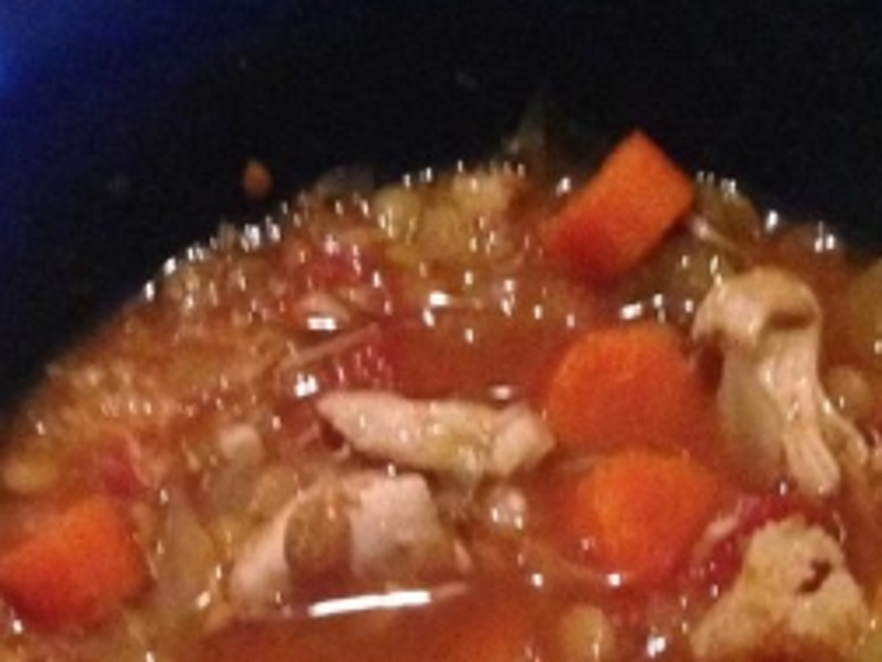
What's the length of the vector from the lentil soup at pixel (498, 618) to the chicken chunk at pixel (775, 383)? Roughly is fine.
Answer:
4 cm
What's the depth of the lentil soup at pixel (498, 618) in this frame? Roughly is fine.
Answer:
37 cm
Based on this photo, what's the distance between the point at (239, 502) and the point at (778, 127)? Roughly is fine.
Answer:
7 cm
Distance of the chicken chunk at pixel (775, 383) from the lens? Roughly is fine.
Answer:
38 cm
